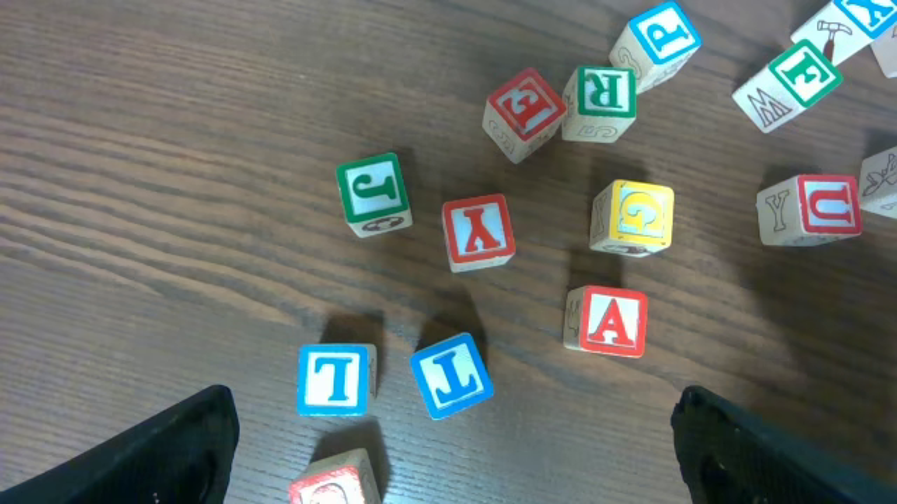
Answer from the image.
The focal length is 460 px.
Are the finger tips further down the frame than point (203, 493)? No
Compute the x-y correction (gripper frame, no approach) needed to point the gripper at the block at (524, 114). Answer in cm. Right by 3.6 centimeters, up by 3.5 centimeters
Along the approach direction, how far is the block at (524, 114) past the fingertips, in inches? 6.3 inches
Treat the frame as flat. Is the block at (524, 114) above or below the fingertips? Above
